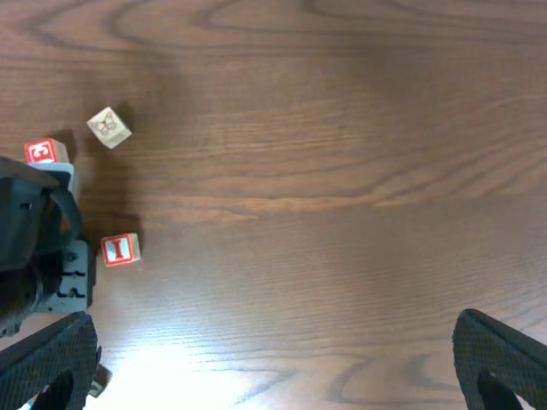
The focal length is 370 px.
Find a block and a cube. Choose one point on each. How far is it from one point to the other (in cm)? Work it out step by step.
Block: at (109, 130), depth ≈ 40.0 cm
Cube: at (43, 149), depth ≈ 39.3 cm
Offset across the image ≈ 7.1 cm
Depth offset = 40.0 - 39.3 = 0.7 cm
Distance = √(offset across the image² + depth offset²) = √(7.1² + 0.7²) = 7.1 cm
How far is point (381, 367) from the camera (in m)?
0.433
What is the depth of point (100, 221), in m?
0.422
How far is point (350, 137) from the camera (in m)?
0.449
